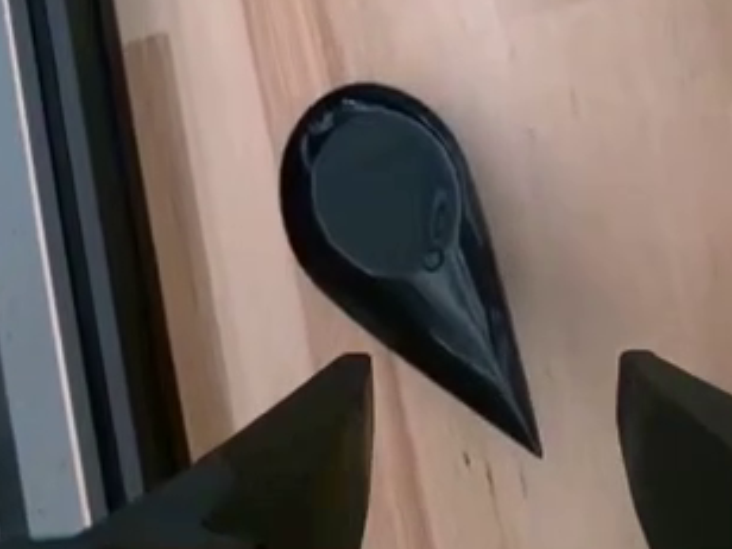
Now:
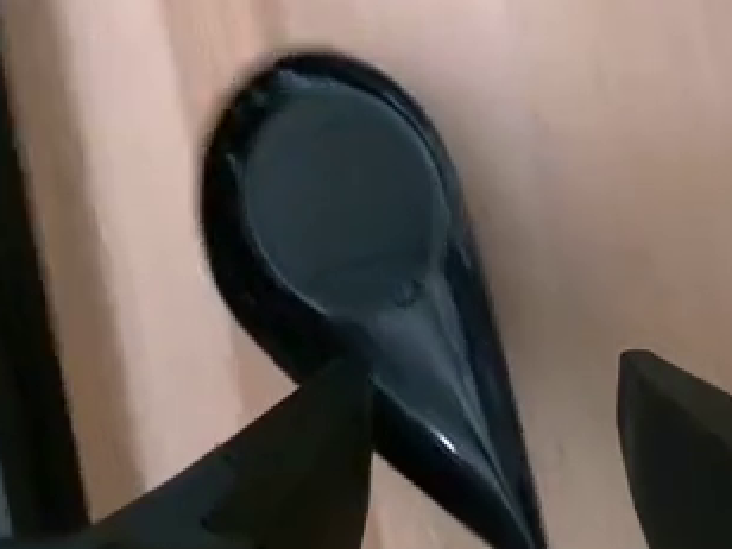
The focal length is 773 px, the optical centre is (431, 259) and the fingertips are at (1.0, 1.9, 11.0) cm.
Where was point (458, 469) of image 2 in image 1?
[472, 370]
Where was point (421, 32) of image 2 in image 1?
[445, 67]
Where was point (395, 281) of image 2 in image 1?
[425, 252]
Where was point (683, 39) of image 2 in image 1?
[630, 75]
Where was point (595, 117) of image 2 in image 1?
[570, 129]
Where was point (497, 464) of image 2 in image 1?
[500, 366]
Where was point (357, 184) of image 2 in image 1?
[399, 177]
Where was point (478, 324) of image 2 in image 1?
[488, 282]
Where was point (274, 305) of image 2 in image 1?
[337, 268]
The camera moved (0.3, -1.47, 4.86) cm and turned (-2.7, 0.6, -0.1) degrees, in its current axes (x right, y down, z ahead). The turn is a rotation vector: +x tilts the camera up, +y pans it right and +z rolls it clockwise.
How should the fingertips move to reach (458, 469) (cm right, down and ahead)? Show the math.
Match in image 1: (472, 370)
Lens distortion: small
Without the rotation = (472, 370) rotated by (2.7, -0.6, 0.1) degrees = (464, 333)
Parallax in y = 333 - 469 = -136 px
Pixels from centre = 333 - 259 = 74 px
Depth = (focal length × move down - pixels from centre × move ahead) / parallax = (773 × (-1.47) - 74 × 4.86) / (-136) = (-1136.31 - 359.64) / (-136) = -1495.95 / (-136) = 11.0 cm
Right of the camera = (x - centre x) × depth / focal length = (458 - 431) × 11.0 / 773 = 0.4 cm
Down from the camera = (y - centre y) × depth / focal length = (469 - 259) × 11.0 / 773 = 3.0 cm
Offset = (right, down, depth) - fingertips = (0.4, 3.0, 11.0) - (1.0, 1.9, 11.0) = (-0.6, 1.1, 0.0) cm
Would the fingertips close on that exact spot? maybe
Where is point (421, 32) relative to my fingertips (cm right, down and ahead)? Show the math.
Match in image 1: (445, 67)
Lens distortion: small
Without the rotation = (445, 67) rotated by (2.7, -0.6, 0.1) degrees = (437, 28)
Parallax in x = 437 - 421 = 16 px
Pixels from centre = 437 - 431 = 6 px
Depth = (focal length × move right - pixels from centre × move ahead) / parallax = (773 × 0.3 - 6 × 4.86) / 16 = (231.9 - 29.16) / 16 = 202.74 / 16 = 12.7 cm
Right of the camera = (x - centre x) × depth / focal length = (421 - 431) × 12.7 / 773 = -0.2 cm
Down from the camera = (y - centre y) × depth / focal length = (32 - 259) × 12.7 / 773 = -3.7 cm
Offset = (right, down, depth) - fingertips = (-0.2, -3.7, 12.7) - (1.0, 1.9, 11.0) = (-1.2, -5.6, 1.7) cm
Would the fingertips close on that exact spot? no
